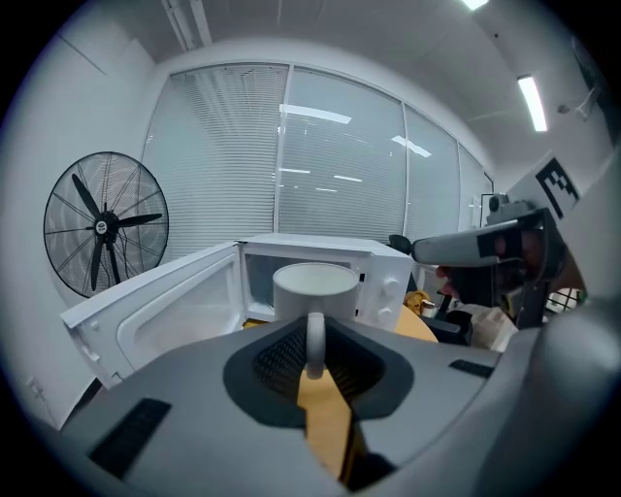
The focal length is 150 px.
* **the point at column 250, row 117 z-depth:** 30 in
* **measured distance the point at column 184, row 212 to the point at column 423, row 275:** 82 in
* **true distance the point at column 250, row 117 to the point at column 210, row 160:** 16 in
* **camera range to the point at column 186, row 193:** 30 in
